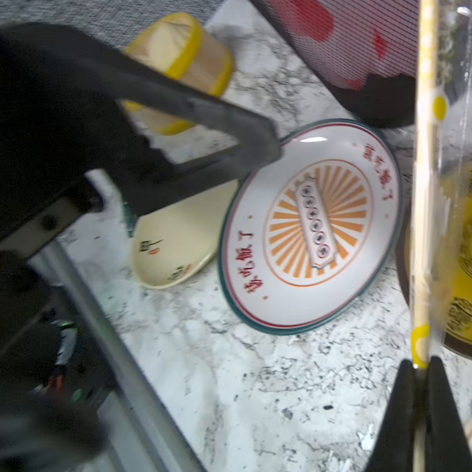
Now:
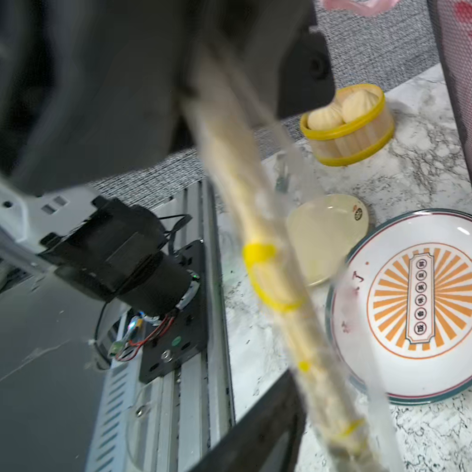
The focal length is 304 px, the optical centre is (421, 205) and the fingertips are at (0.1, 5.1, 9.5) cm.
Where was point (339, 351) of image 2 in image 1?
[249, 312]
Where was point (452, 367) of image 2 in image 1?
[361, 268]
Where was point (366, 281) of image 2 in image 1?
[257, 234]
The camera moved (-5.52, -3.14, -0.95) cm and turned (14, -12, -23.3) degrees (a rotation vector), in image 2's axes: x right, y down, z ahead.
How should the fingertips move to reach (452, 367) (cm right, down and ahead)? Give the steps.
Match in image 1: (361, 268)
Lens distortion: small
Without the rotation = (361, 268) rotated by (-14, 12, 23.3) degrees = (386, 328)
Shift in x = 386 - 452 = -66 px
Pixels from centre = 386 - 421 = -35 px
Depth = (focal length * move right - pixels from centre * move ahead) / shift = (304 * (-5.52) - (-35) * (-0.95)) / (-66) = (-1678.08 - 33.25) / (-66) = -1711.33 / (-66) = 25.9 cm
Right of the camera ~ 2.7 cm
Down from the camera ~ 12.9 cm
From the fingertips = (right, down, depth) - fingertips = (2.7, 12.9, 25.9) - (0.1, 5.1, 9.5) = (2.6, 7.8, 16.4) cm
Between the fingers? no
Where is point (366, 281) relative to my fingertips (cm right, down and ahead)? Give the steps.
Match in image 1: (257, 234)
Lens distortion: small
Without the rotation = (257, 234) rotated by (-14, 12, 23.3) degrees = (315, 252)
Shift in x = 315 - 366 = -51 px
Pixels from centre = 315 - 421 = -106 px
Depth = (focal length * move right - pixels from centre * move ahead) / shift = (304 * (-5.52) - (-106) * (-0.95)) / (-51) = (-1678.08 - 100.7) / (-51) = -1778.78 / (-51) = 34.9 cm
Right of the camera ~ -6.3 cm
Down from the camera ~ 8.1 cm
From the fingertips = (right, down, depth) - fingertips = (-6.3, 8.1, 34.9) - (0.1, 5.1, 9.5) = (-6.4, 3.0, 25.4) cm
Between the fingers? no
